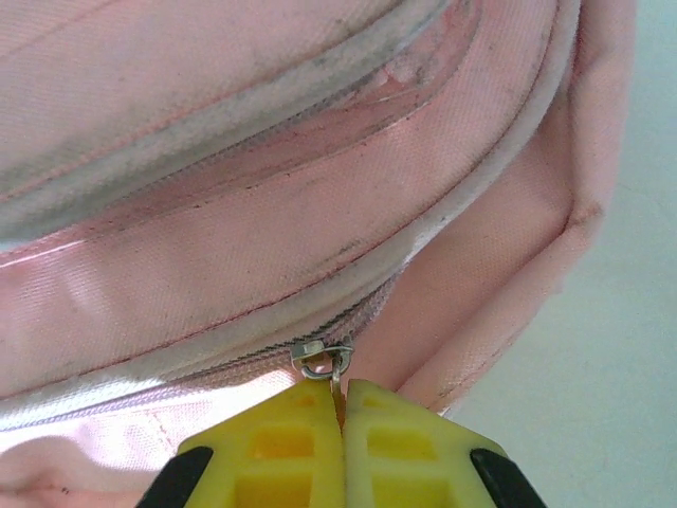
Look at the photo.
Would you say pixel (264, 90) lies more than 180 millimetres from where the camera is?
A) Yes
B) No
B
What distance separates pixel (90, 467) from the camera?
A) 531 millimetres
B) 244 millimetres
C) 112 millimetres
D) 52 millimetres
C
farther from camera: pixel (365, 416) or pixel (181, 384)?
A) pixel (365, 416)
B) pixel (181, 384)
B
